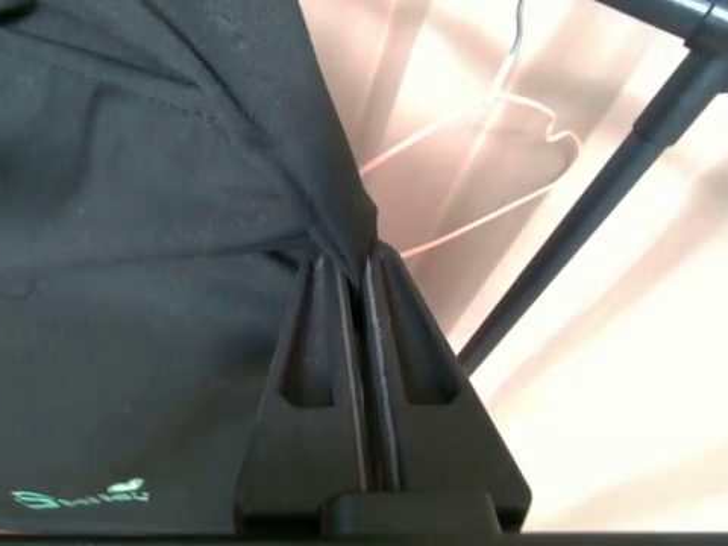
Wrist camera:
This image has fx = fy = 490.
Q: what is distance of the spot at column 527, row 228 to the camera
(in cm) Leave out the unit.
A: 65.4
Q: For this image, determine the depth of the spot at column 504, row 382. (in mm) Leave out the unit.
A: 861
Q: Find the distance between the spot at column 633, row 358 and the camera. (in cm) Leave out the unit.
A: 67.1
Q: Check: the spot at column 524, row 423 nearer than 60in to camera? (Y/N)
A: Y
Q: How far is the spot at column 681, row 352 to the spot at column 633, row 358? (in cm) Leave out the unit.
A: 5.4
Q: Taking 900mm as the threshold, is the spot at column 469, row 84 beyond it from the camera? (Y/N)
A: N
